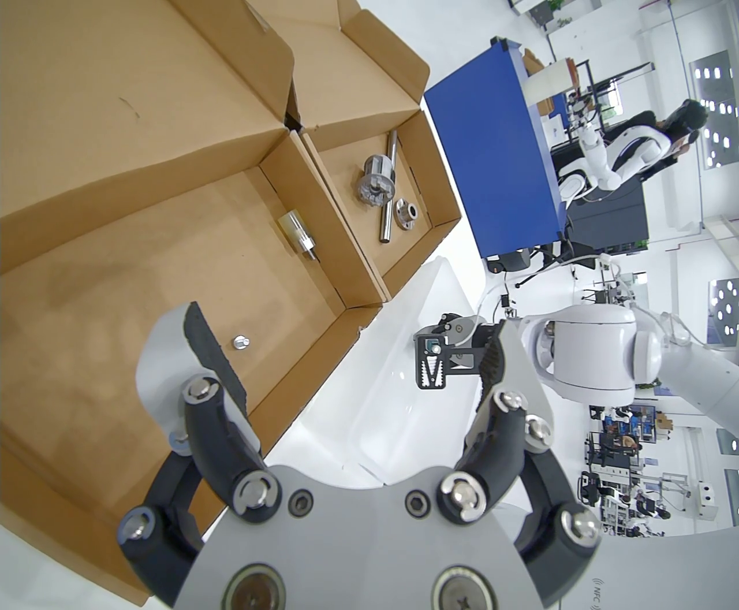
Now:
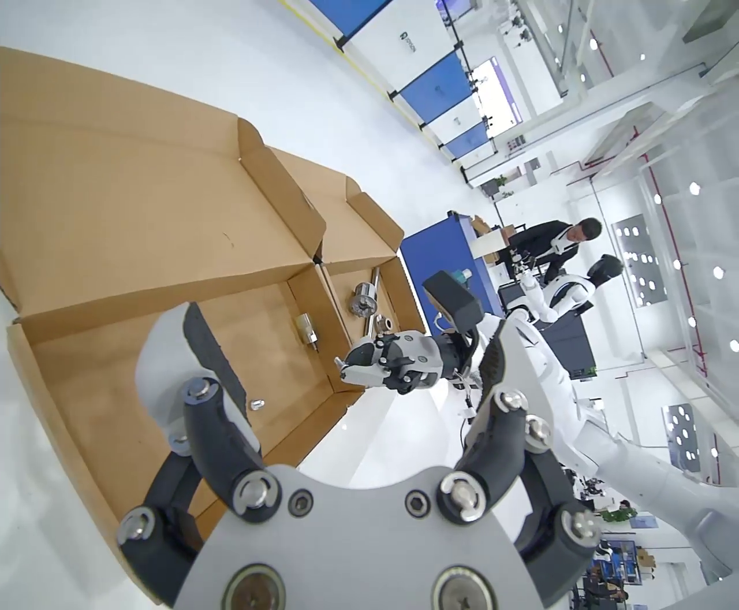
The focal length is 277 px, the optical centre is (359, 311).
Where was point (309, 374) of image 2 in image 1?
[309, 291]
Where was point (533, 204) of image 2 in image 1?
[595, 35]
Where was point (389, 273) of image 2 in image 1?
[411, 137]
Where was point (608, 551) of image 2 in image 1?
[628, 414]
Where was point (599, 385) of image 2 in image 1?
[647, 258]
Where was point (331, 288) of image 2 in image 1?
[321, 168]
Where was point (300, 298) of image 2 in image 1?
[281, 188]
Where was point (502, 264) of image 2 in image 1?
[557, 117]
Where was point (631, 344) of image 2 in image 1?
[691, 213]
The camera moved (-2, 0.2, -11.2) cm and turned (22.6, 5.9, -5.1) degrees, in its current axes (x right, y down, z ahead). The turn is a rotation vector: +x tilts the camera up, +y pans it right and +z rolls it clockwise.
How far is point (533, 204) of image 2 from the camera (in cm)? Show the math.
Same point in image 1: (595, 35)
Lens distortion: too large to triangulate
Depth ≈ 685.0 cm
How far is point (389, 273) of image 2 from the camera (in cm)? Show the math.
Same point in image 1: (411, 137)
Lens distortion: small
With the camera's turn undone = (411, 137) rotated by (-22.6, -5.9, 5.1) degrees = (385, 269)
Parallax in x = 385 − 389 = -4 px, too small to triangulate
Depth ≈ 71.4 cm
